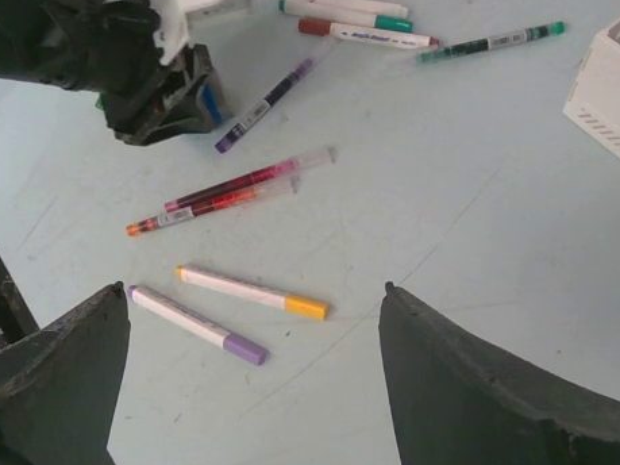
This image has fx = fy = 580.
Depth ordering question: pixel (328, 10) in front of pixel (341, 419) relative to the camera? no
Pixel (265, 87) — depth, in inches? 20.1
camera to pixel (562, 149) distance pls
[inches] 17.6
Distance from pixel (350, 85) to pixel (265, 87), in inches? 2.9
